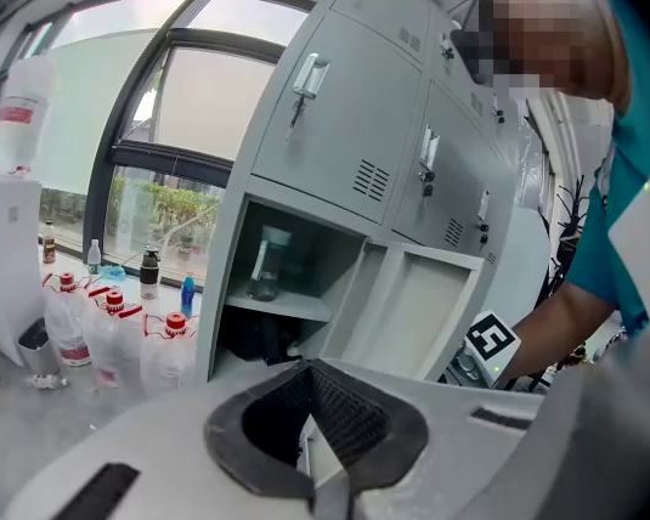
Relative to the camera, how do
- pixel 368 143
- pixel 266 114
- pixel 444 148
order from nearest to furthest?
pixel 266 114, pixel 368 143, pixel 444 148

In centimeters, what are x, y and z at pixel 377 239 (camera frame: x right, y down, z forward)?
(10.5, -4.0, 36.5)

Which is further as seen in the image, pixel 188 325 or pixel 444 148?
pixel 188 325

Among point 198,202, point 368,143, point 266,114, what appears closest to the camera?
point 266,114

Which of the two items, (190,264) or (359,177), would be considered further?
(190,264)

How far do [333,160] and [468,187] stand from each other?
1.366ft

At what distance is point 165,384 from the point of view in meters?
0.35

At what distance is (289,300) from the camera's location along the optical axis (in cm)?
45.5

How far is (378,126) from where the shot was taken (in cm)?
31.9

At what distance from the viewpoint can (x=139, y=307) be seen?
45.6 centimetres

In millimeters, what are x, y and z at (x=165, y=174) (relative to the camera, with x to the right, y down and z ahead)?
(-826, -473, 719)

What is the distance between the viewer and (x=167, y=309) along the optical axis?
2.174 ft

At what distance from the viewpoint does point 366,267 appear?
381mm

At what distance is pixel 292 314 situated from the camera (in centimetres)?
42.0

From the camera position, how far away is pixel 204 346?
0.30m

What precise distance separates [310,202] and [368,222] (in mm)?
123

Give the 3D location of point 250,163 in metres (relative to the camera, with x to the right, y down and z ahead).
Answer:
(-0.115, -0.157, 0.262)

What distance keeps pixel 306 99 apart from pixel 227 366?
0.64 metres

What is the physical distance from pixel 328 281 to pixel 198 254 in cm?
86.7

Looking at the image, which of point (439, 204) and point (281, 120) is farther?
point (439, 204)

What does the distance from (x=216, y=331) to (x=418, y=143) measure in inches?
23.47

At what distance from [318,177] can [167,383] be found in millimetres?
680

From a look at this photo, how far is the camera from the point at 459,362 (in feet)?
0.65
